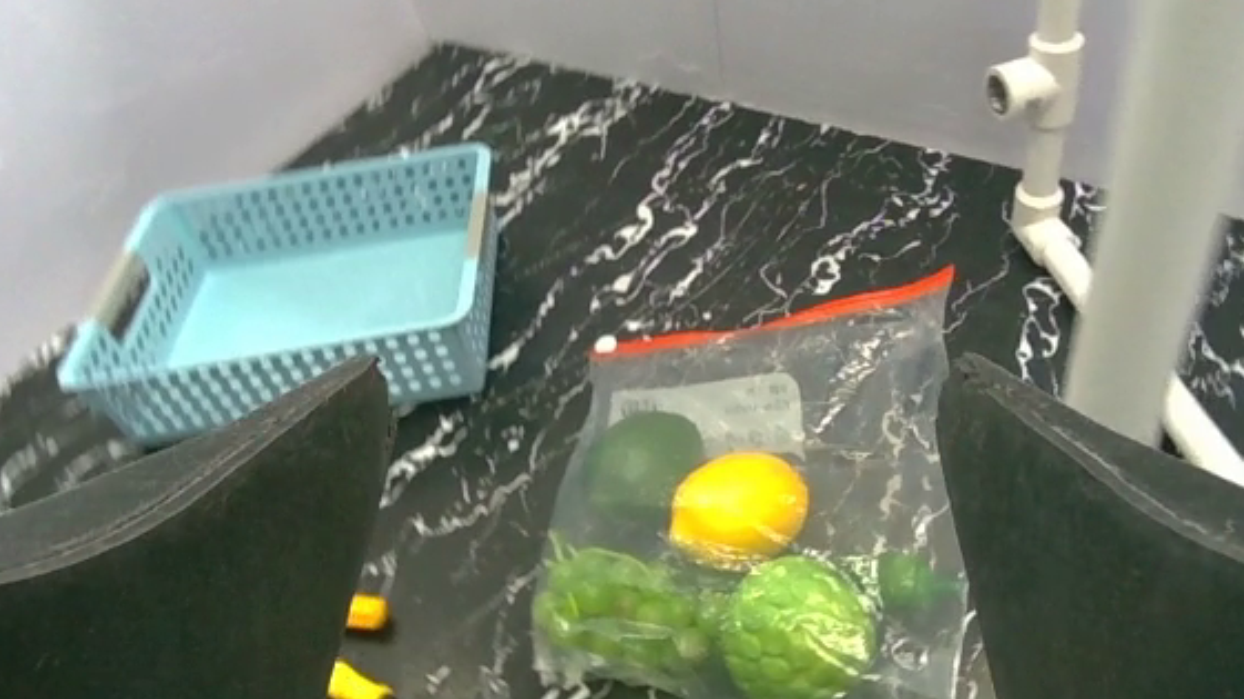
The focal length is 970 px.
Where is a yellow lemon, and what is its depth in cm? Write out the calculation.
Pixel: (739, 502)
Edges: (673, 510), (806, 510)
Span in the image = 806 - 673 = 133 px
True span ≈ 7.6 cm
Distance = focal length × true span / span in the image = 970 × 7.6 / 133 = 55.4 cm
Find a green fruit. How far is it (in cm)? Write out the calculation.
Pixel: (799, 624)
Edges: (729, 673), (860, 598)
Span in the image = √((860 - 729)² + (673 - 598)²) = 151 px
True span ≈ 7.3 cm
Distance = focal length × true span / span in the image = 970 × 7.3 / 151 = 46.9 cm
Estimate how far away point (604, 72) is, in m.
1.009
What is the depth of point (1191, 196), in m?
0.200
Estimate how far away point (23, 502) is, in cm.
68.9
